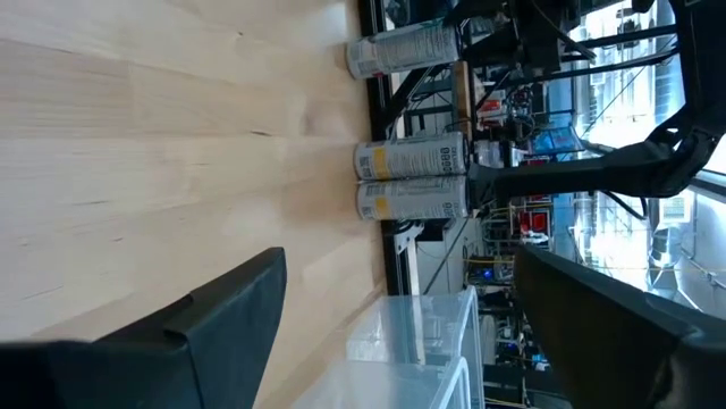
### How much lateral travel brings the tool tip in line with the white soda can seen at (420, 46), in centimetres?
7.0 right

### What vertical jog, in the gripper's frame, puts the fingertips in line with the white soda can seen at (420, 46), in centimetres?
7.7 up

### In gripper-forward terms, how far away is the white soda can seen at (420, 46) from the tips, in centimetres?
43.0

